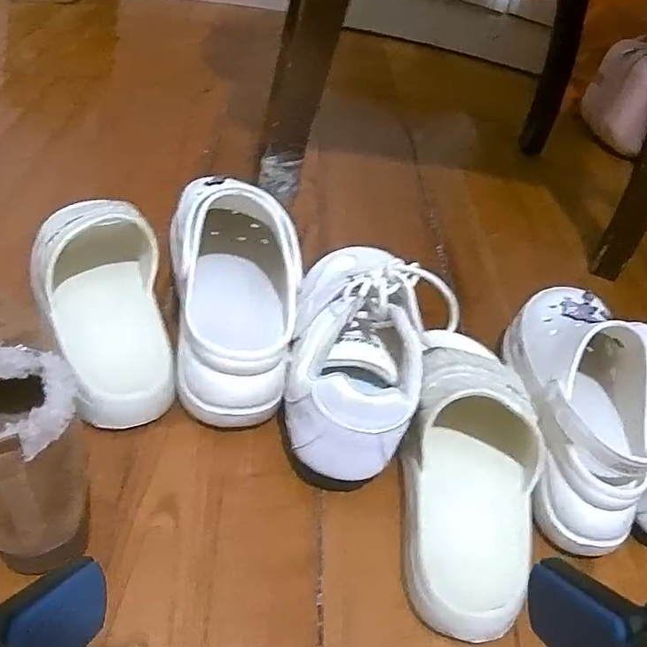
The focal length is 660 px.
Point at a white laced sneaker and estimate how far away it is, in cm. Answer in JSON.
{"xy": [356, 363], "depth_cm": 46.3}
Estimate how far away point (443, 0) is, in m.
1.189
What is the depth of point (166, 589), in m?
0.388
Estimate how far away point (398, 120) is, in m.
0.943
